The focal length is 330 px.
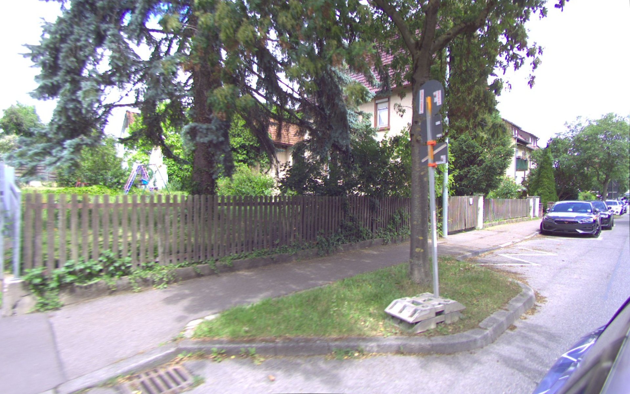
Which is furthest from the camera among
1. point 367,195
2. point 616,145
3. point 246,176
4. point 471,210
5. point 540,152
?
point 540,152

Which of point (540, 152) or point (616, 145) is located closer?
point (616, 145)

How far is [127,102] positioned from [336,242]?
16.7ft

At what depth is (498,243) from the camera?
403 inches

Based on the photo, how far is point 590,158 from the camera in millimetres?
26918

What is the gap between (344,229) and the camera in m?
7.98

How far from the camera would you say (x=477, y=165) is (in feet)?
46.5

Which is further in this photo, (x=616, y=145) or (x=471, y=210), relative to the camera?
(x=616, y=145)

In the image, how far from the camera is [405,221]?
32.1 ft

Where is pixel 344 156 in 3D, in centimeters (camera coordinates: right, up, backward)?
(90, 95, -882)

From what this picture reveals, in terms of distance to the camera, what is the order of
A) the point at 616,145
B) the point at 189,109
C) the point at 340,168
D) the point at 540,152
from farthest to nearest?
the point at 540,152, the point at 616,145, the point at 340,168, the point at 189,109

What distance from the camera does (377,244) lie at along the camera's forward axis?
28.4 feet

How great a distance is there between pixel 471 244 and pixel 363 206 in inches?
150

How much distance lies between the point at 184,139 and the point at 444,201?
935cm

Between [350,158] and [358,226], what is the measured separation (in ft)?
7.13

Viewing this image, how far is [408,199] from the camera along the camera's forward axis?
9.98 m

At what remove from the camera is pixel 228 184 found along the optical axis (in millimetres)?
19218

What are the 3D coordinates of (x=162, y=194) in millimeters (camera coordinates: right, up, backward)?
(-2223, -14, -4893)

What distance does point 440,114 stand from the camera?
3.70 meters

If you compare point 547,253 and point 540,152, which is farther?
point 540,152

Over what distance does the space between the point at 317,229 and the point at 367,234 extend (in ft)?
5.25

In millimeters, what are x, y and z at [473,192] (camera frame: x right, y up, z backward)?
(7809, 29, -15662)

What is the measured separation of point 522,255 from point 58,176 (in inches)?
1059
